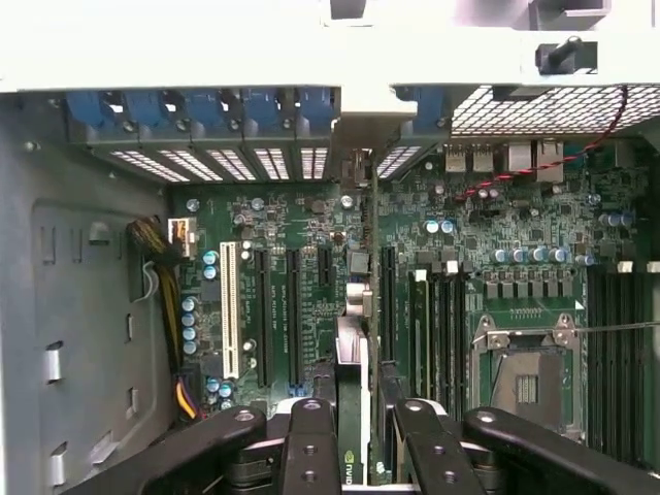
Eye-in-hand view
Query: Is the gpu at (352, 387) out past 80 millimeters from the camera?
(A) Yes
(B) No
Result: A
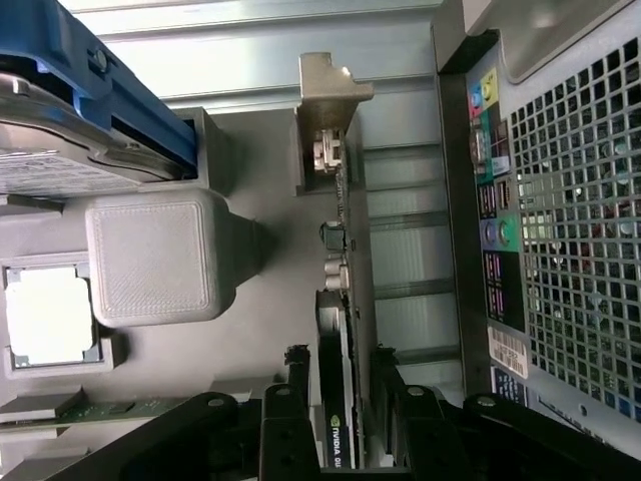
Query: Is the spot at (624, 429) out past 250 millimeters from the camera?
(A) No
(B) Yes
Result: A
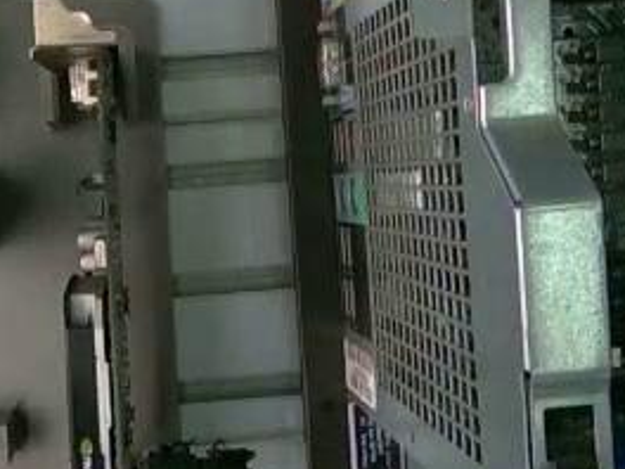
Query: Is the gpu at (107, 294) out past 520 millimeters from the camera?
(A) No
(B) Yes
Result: A
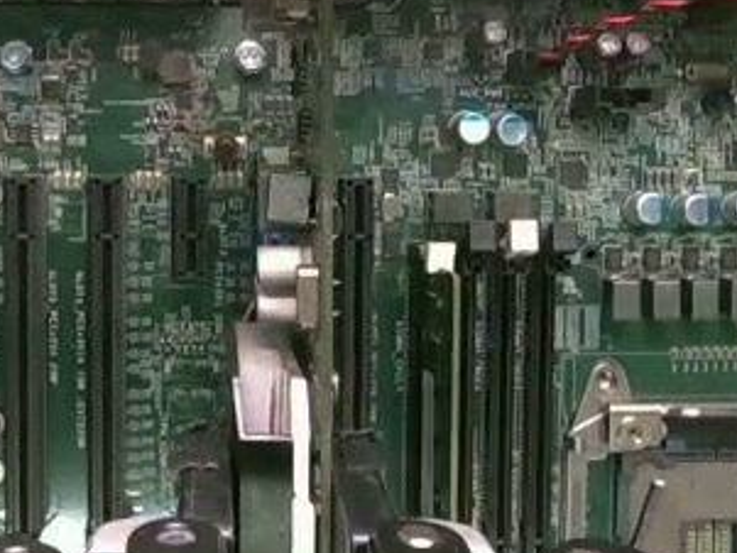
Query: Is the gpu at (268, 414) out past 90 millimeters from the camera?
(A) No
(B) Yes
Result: B
